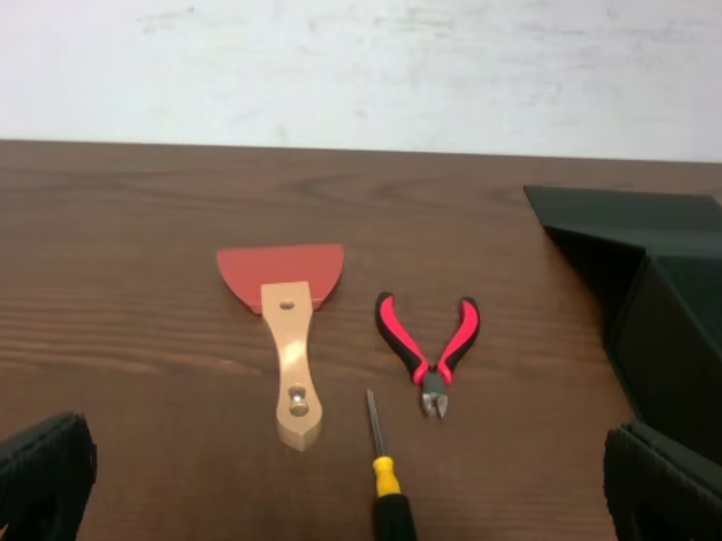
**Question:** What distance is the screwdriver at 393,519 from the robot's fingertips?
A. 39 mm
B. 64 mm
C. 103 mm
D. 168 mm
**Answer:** D.

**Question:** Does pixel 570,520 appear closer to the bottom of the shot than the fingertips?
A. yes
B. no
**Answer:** A.

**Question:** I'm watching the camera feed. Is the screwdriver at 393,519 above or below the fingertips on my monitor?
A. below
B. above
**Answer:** A.

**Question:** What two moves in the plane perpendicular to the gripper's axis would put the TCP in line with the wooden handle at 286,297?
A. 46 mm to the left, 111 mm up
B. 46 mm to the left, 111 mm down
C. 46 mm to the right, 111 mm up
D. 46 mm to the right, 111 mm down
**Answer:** B.

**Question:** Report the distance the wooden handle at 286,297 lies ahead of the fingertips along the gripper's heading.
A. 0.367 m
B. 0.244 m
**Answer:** B.

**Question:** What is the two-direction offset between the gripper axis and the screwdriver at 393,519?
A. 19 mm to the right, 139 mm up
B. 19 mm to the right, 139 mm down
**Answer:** B.

